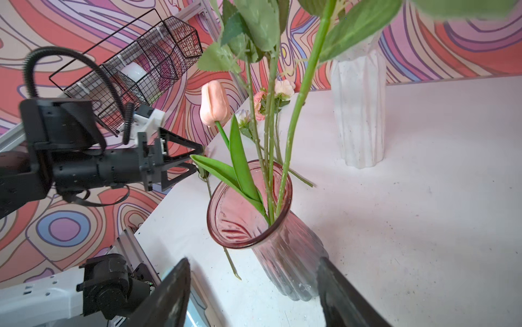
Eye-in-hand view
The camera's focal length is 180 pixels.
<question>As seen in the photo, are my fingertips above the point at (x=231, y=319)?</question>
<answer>Yes.</answer>
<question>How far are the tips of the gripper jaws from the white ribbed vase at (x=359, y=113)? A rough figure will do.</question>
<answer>Roughly 30 cm.</answer>
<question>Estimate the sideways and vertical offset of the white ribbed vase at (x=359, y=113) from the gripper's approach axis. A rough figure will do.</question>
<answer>Right 18 cm, then up 2 cm.</answer>
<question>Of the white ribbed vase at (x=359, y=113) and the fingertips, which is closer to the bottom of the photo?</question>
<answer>The fingertips.</answer>
